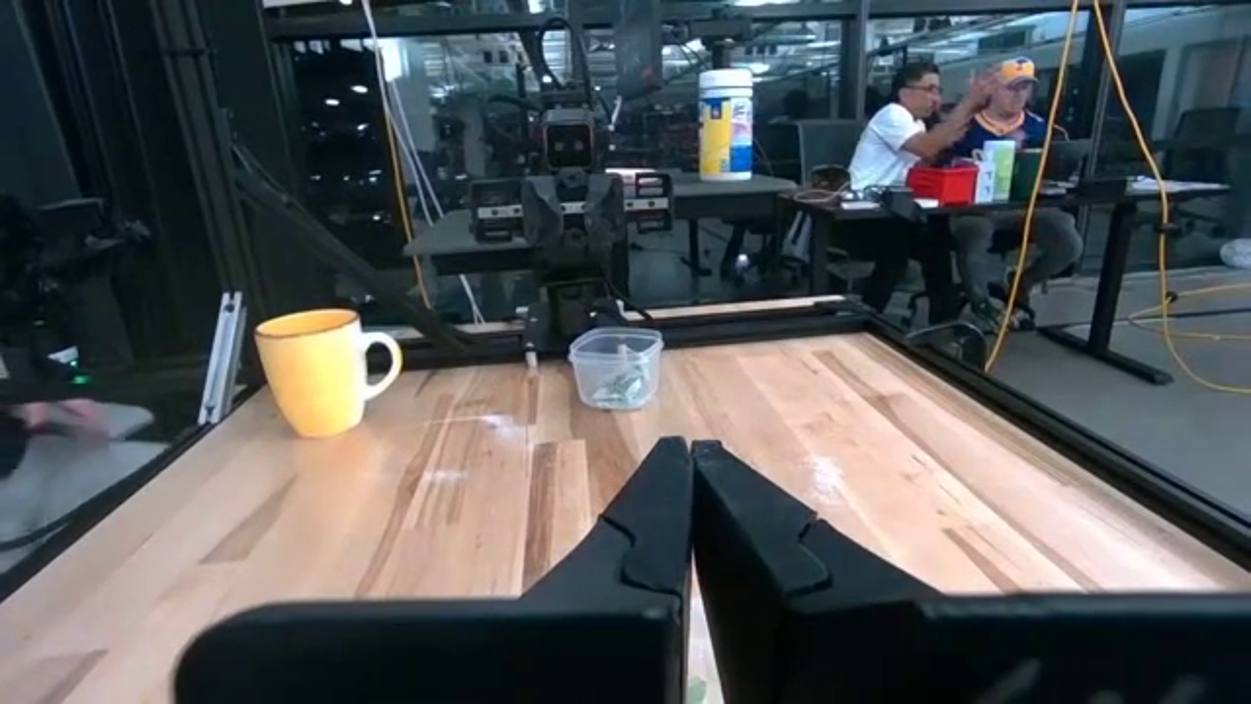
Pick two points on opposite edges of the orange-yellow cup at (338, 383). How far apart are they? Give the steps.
Physical size ≈ 11.9 cm
Endpoints: (317, 309), (351, 427)
Size in the image = √((351 − 317)² + (427 − 309)²) = 123 px
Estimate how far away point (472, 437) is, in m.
0.574
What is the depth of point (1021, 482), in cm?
45.6
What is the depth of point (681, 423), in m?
0.580
